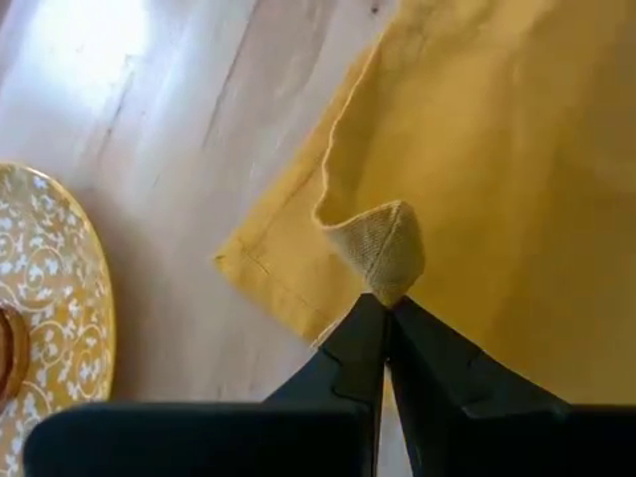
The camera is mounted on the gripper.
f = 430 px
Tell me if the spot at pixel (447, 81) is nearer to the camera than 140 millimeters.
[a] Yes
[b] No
[b]
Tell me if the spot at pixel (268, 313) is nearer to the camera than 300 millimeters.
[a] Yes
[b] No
[a]
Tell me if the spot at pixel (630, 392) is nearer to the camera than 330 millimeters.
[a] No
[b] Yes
[b]
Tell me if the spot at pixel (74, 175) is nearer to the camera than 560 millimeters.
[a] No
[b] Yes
[b]
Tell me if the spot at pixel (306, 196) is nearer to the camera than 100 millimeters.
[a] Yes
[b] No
[b]
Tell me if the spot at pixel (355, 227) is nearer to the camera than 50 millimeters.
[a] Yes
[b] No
[b]
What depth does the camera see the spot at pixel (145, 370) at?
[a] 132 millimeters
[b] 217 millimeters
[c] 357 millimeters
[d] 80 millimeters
[b]
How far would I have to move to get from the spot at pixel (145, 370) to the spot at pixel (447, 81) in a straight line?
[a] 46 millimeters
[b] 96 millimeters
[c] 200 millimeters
[c]
